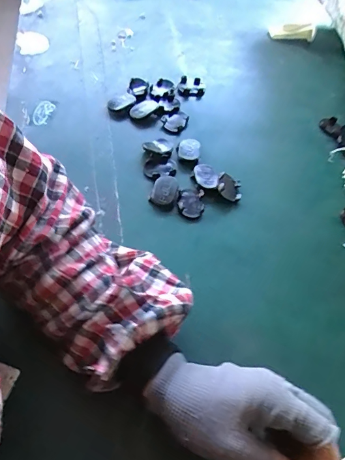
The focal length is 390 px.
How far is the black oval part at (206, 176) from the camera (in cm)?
48.6
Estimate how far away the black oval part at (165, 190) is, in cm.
46.4
